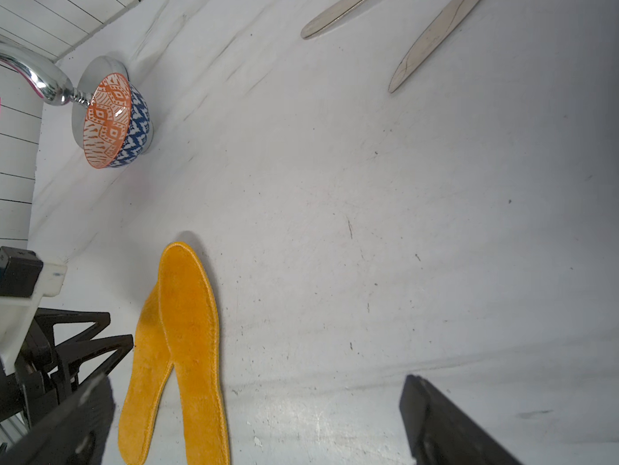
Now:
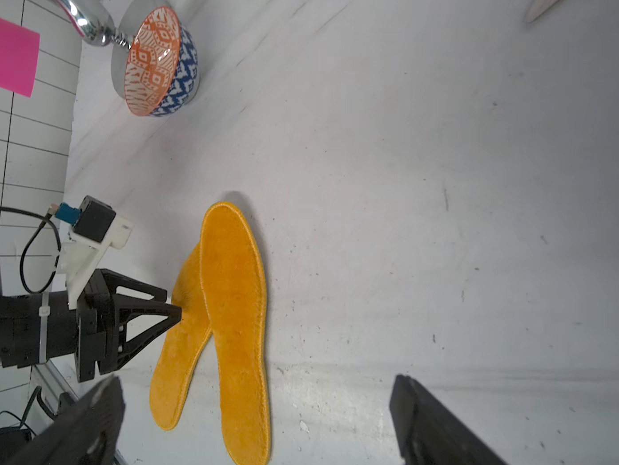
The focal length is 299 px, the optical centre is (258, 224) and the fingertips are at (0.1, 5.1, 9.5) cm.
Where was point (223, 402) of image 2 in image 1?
[186, 430]
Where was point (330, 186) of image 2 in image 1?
[265, 222]
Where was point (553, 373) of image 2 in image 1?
[434, 363]
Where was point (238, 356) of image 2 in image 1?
[197, 384]
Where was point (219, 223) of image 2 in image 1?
[174, 261]
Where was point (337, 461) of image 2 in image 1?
out of view
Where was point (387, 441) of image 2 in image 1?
[323, 442]
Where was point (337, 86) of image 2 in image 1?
[264, 138]
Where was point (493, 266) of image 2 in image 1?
[387, 280]
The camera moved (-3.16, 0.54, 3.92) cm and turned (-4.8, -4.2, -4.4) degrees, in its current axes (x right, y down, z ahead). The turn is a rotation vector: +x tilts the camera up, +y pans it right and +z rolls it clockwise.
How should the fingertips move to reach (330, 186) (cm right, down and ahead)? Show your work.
Same point in image 1: (265, 222)
Lens distortion: small
With the camera's turn undone = (265, 222) rotated by (4.8, 4.2, 4.4) degrees = (288, 198)
Parallax in x = 288 − 330 = -42 px
Pixels from centre = 288 − 258 = 30 px
Depth = (focal length × move right − pixels from centre × move ahead) ÷ parallax = (299 × (-3.16) − 30 × 3.92) ÷ (-42) = (-944.84 − 117.6) ÷ (-42) = -1062.44 ÷ (-42) = 25.3 cm
Right of the camera ≈ 6.1 cm
Down from the camera ≈ -3.0 cm
Offset = (right, down, depth) − fingertips = (6.1, -3.0, 25.3) − (0.1, 5.1, 9.5) = (6.0, -8.1, 15.8) cm
Would closing now pinch that exact spot? no
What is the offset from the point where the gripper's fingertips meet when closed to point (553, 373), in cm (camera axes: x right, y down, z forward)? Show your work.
Same point in image 1: (434, 363)
Lens distortion: small
With the camera's turn undone = (434, 363) rotated by (4.8, 4.2, 4.4) degrees = (447, 353)
Parallax in x = 447 − 553 = -106 px
Pixels from centre = 447 − 258 = 189 px
Depth = (focal length × move right − pixels from centre × move ahead) ÷ parallax = (299 × (-3.16) − 189 × 3.92) ÷ (-106) = (-944.84 − 740.88) ÷ (-106) = -1685.72 ÷ (-106) = 15.9 cm
Right of the camera ≈ 15.8 cm
Down from the camera ≈ 7.4 cm
Offset = (right, down, depth) − fingertips = (15.8, 7.4, 15.9) − (0.1, 5.1, 9.5) = (15.7, 2.3, 6.4) cm
Would closing now pinch that exact spot? no
